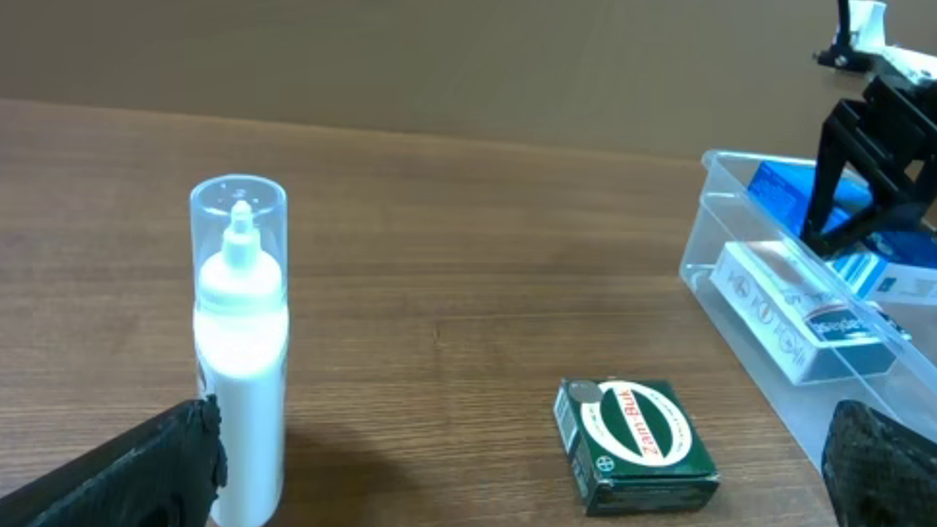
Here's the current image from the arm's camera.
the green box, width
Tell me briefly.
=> I'd put it at 2.6 inches.
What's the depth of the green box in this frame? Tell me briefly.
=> 11.3 inches or so.
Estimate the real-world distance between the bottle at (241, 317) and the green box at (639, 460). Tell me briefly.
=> ~7.3 inches
